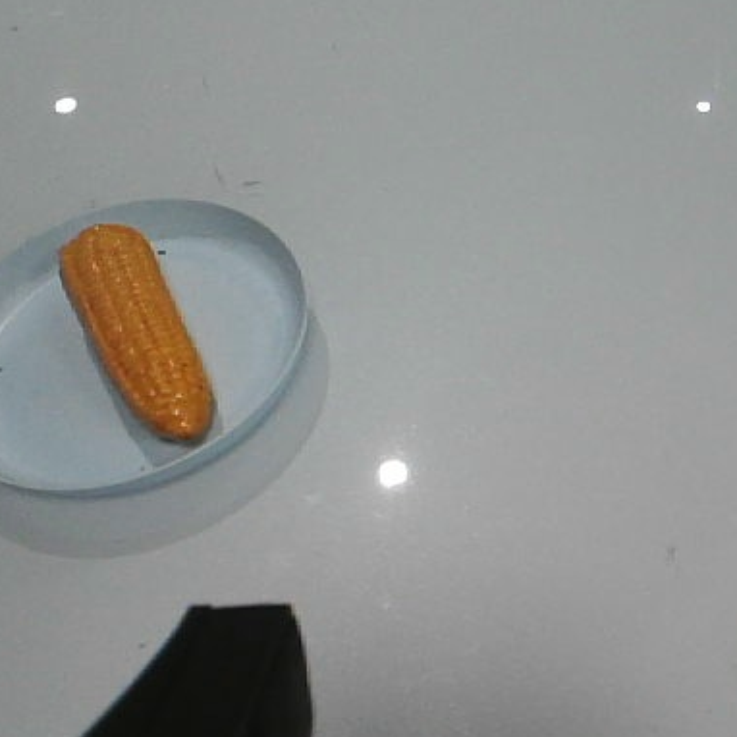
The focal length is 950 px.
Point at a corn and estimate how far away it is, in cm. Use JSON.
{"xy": [114, 284], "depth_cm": 45.4}
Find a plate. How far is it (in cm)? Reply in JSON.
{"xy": [24, 406], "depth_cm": 46.8}
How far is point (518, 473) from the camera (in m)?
0.427
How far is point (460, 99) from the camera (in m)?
0.583
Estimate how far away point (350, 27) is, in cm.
63.3
